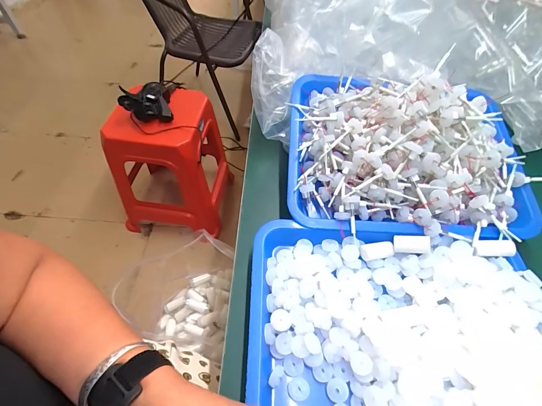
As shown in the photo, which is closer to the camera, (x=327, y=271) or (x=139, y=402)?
(x=139, y=402)

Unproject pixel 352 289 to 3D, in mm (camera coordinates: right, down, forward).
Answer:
(93, 99, 342)

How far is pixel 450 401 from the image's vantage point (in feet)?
0.90

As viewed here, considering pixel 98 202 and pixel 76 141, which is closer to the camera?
pixel 98 202

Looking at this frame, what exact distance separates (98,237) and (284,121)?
3.611 feet

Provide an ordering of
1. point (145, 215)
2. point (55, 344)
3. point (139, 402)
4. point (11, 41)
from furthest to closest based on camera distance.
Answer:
point (11, 41) → point (145, 215) → point (55, 344) → point (139, 402)

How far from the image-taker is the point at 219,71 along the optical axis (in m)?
1.94

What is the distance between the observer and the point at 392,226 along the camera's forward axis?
1.252 ft

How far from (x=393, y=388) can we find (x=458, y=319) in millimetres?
106

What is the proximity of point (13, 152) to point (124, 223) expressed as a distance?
0.81m

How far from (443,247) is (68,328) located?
15.95 inches

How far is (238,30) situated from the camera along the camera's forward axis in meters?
1.66

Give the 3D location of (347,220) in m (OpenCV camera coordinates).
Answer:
(0.097, 0.022, 0.383)

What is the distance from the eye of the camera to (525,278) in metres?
0.35

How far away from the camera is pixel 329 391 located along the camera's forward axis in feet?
0.97

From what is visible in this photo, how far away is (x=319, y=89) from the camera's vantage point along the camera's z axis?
487 millimetres

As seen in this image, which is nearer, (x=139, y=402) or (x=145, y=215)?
(x=139, y=402)

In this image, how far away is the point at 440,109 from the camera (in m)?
0.38

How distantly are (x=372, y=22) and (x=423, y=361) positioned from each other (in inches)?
19.73

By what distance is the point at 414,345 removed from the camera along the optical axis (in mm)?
307

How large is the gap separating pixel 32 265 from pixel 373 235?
1.210ft

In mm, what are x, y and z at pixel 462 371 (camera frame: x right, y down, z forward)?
(186, 165, 294)

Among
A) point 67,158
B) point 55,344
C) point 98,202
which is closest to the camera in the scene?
point 55,344
